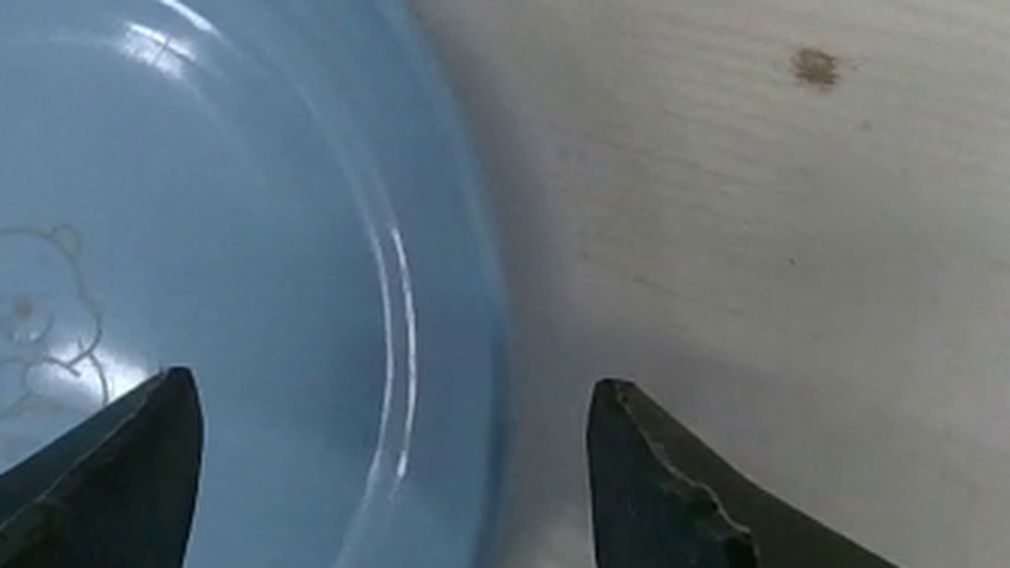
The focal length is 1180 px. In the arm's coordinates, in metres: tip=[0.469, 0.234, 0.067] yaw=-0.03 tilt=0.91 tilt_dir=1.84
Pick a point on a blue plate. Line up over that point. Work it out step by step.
Blue plate: at (1, 94)
Spot straight below the gripper: (466, 382)
Offset right in the image ≈ -0.094 m
Offset up in the image ≈ 0.047 m
Image right, in the arm's axes = (cos(yaw), sin(yaw)) = (cos(-0.03), sin(-0.03)) = (1.000, -0.030)
Image up, in the arm's axes = (-sin(yaw), cos(yaw)) = (0.030, 1.000)
Move = offset right × image right + offset up × image up = -0.094 × (1.000, -0.030) + 0.047 × (0.030, 1.000) = (-0.093, 0.050) m
New position = tip + move = (0.469, 0.234) + (-0.093, 0.050) = (0.376, 0.284) m
Length of the move = √((-0.093)² + 0.050²) = 0.106 m
Lined up to begin with (within 0.02 m)? 0.106 ≥ 0.02, so no
